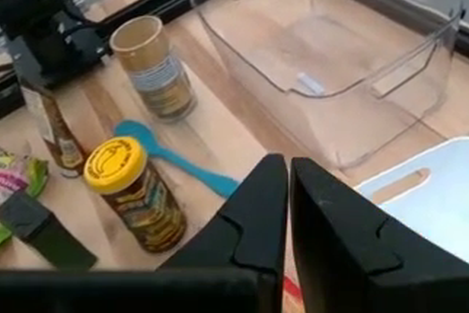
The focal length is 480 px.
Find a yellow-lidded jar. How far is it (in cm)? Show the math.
Location: (120, 175)
Opposite edges: (114, 210), (162, 178)
Apparent span = √((162 − 114)² + (210 − 178)²) = 58 px
Physical span ≈ 4.6 cm
Depth = focal length × physical span / apparent span = 480 × 4.6 / 58 = 38.1 cm
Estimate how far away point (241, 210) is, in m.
0.07
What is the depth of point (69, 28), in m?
0.70
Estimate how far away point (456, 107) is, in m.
0.46
